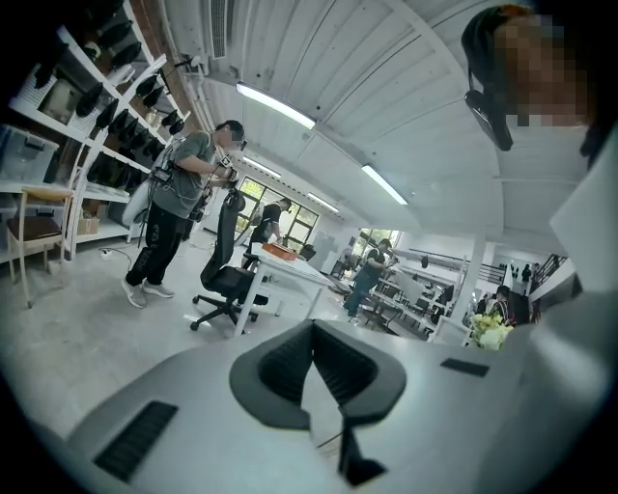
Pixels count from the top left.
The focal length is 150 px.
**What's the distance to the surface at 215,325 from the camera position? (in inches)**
Approx. 41.3 inches

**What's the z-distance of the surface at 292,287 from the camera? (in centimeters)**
Approx. 124.7 centimeters

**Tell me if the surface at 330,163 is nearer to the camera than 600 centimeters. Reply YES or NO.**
YES

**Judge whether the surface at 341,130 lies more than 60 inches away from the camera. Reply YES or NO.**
YES

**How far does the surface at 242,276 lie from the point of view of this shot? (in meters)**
Approx. 0.950 meters

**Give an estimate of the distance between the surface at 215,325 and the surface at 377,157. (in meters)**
Approx. 3.206 meters

